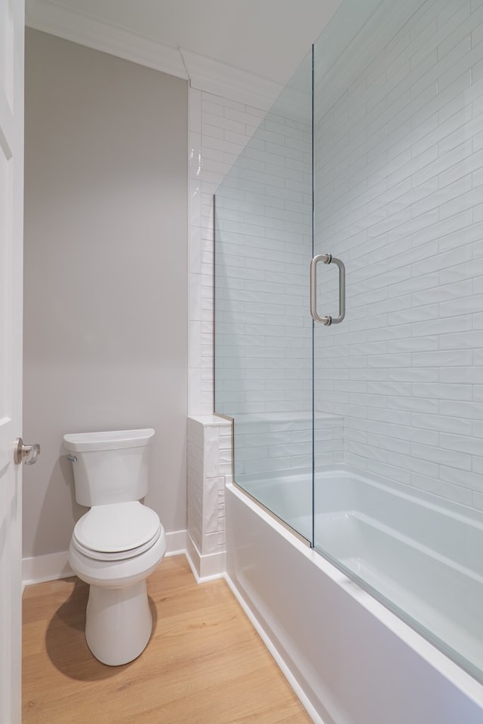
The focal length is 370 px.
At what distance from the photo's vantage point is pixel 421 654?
2.50ft

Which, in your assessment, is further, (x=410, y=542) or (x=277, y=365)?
(x=277, y=365)

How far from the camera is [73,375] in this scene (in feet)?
6.24

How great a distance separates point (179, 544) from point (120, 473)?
65 cm

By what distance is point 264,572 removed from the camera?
4.80ft

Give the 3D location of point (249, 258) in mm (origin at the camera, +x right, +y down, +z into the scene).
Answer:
(43, -567, 2016)

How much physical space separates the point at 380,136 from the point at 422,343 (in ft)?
3.34

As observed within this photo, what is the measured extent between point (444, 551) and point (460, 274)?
3.43 ft

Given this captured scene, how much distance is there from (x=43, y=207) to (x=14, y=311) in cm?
127

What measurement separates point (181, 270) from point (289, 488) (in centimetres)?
133

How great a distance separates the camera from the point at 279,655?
132 centimetres

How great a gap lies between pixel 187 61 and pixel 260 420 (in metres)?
2.04

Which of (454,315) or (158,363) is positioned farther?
(158,363)

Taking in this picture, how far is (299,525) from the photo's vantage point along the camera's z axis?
1.35 metres

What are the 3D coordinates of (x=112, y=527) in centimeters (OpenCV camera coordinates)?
(-51, 65, 146)

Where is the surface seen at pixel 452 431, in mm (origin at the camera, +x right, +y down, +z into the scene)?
(859, 284, 1504)

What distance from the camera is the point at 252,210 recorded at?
1.99m

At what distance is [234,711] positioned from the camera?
1150mm

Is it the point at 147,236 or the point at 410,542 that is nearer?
the point at 410,542

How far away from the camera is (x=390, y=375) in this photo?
172cm

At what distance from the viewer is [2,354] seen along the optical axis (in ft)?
2.57
